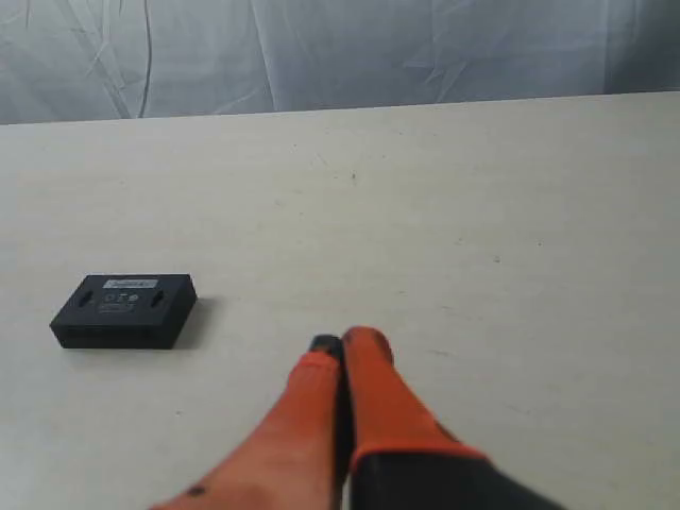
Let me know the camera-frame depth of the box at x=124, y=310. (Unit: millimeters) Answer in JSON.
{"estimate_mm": 365}

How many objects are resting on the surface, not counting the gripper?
There is one object resting on the surface.

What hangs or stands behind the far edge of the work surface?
A wrinkled grey sheet of material is behind the far edge.

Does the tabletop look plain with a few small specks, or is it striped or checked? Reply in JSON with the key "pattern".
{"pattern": "plain with a few small specks"}

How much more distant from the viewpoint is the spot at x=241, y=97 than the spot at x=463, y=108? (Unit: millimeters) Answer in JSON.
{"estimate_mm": 199}

